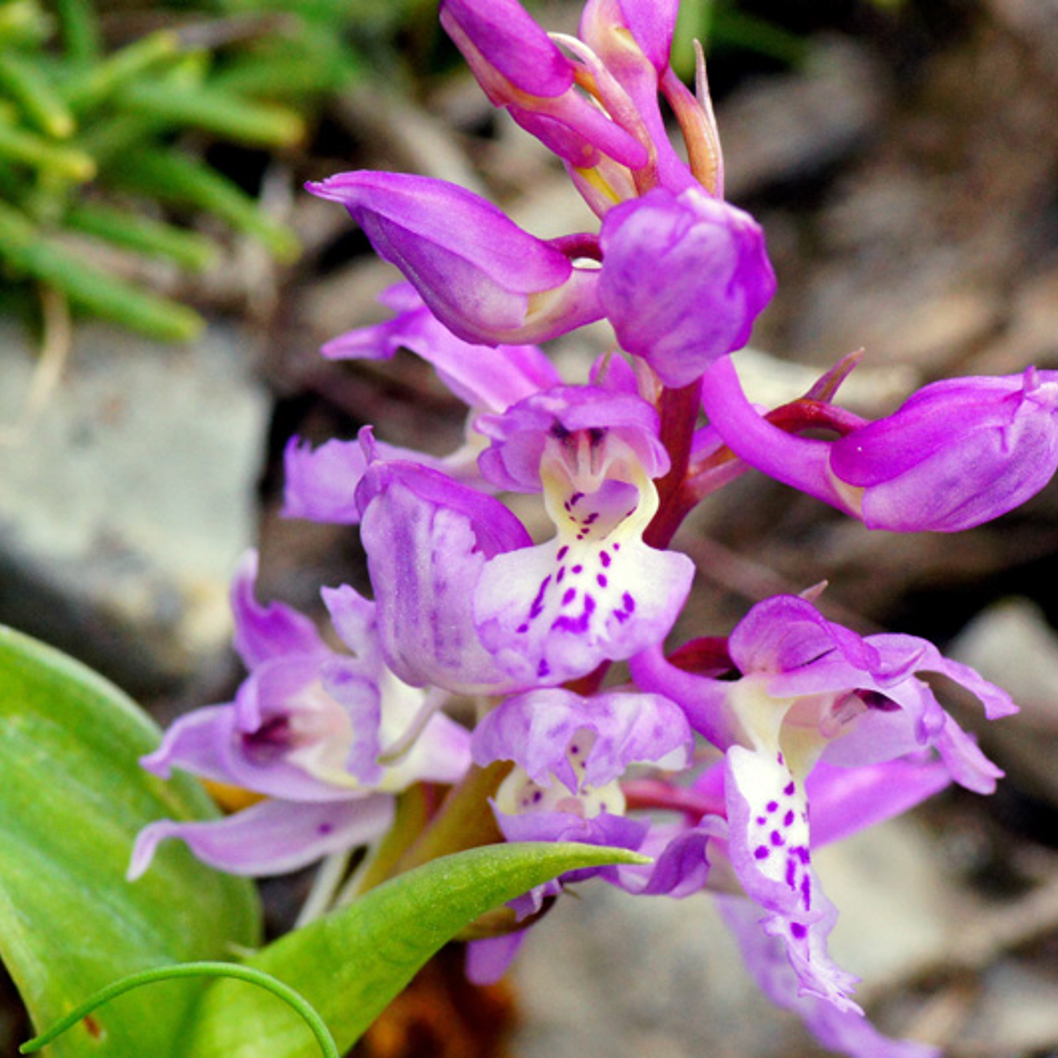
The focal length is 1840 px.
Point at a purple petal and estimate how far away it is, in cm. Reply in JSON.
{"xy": [466, 257], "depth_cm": 10.0}
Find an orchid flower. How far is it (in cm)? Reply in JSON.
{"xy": [303, 742], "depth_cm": 11.6}
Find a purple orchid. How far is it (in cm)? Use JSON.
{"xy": [917, 448], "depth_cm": 10.1}
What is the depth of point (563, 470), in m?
0.103
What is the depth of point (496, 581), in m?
0.100
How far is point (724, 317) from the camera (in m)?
0.097
